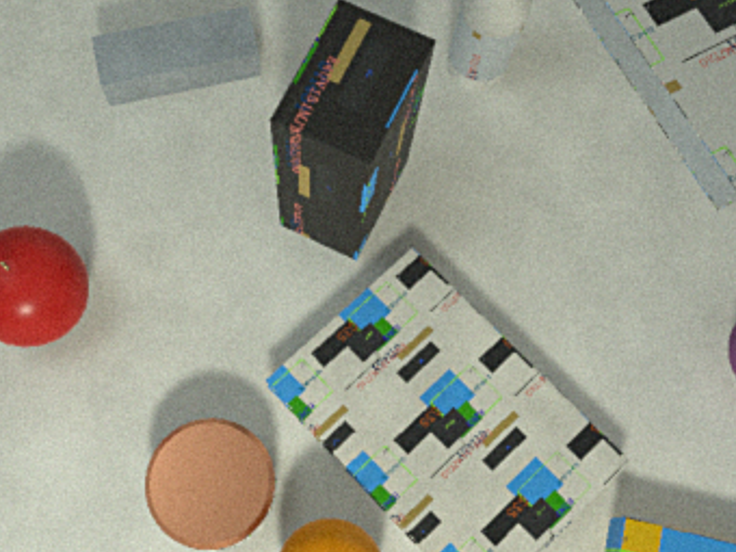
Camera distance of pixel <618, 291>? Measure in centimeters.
63.8 centimetres

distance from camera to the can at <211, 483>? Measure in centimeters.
54.2 centimetres

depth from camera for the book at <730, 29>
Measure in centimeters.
67.4 centimetres

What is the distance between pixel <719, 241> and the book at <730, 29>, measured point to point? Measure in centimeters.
16.0 centimetres

